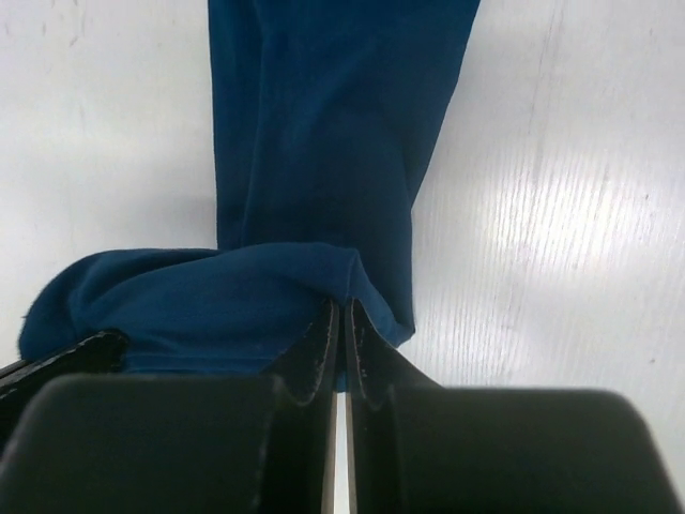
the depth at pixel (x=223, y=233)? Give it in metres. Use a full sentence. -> Relative to the camera, pixel (x=223, y=233) sits at a depth of 0.307 m.
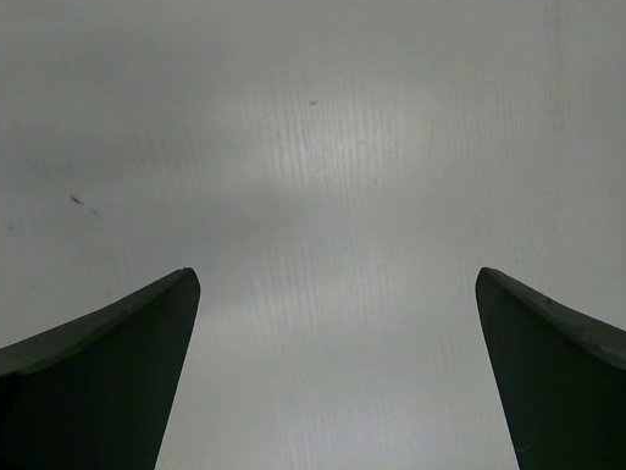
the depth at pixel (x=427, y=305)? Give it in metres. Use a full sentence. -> Relative to the camera, pixel (x=427, y=305) sits at a depth of 0.309 m.
